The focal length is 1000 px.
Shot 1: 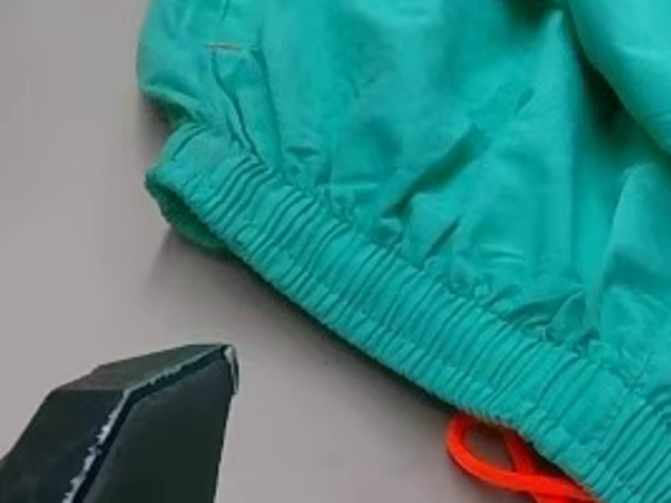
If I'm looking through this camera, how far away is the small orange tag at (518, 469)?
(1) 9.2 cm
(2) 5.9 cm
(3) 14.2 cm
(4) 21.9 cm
(4)

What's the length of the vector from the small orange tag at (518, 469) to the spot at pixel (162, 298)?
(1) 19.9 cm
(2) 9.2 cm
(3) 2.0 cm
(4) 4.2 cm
(2)

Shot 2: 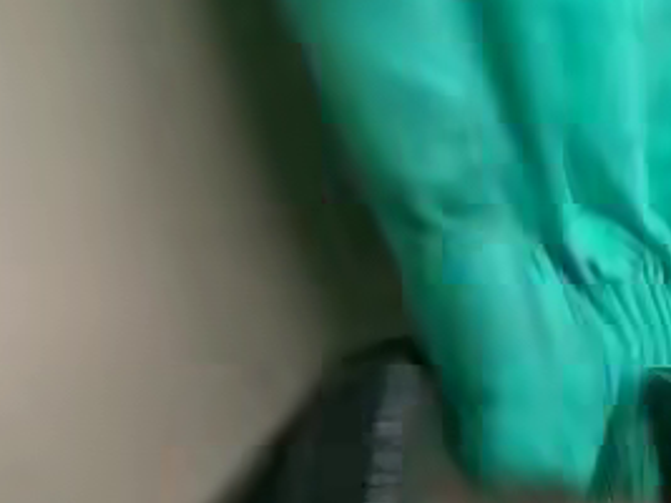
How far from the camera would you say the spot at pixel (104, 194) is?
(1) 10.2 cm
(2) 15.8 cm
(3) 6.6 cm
(1)

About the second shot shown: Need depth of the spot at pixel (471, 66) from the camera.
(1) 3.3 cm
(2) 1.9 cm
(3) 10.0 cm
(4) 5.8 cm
(3)

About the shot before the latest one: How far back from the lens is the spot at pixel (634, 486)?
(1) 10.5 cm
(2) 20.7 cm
(2)

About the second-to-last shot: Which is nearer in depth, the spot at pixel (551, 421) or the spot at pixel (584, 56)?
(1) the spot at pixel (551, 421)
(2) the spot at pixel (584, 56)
(1)

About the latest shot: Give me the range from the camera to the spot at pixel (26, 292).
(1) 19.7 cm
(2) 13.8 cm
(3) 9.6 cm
(3)

